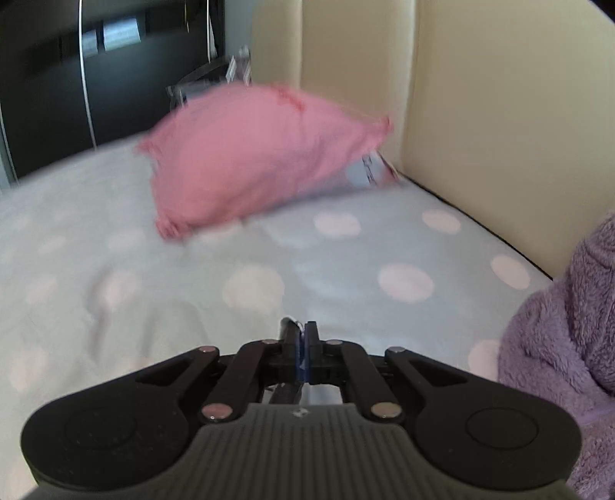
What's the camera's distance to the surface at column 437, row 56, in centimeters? About 38.6 centimeters from the camera.
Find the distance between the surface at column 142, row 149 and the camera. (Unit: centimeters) 78.3 centimeters.
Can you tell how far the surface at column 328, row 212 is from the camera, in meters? Approximately 0.461 meters.
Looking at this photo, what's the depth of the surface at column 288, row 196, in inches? That's 18.3 inches.
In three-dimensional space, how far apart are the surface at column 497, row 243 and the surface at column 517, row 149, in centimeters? Best guess: 16.2 centimeters.
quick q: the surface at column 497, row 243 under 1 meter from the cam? yes
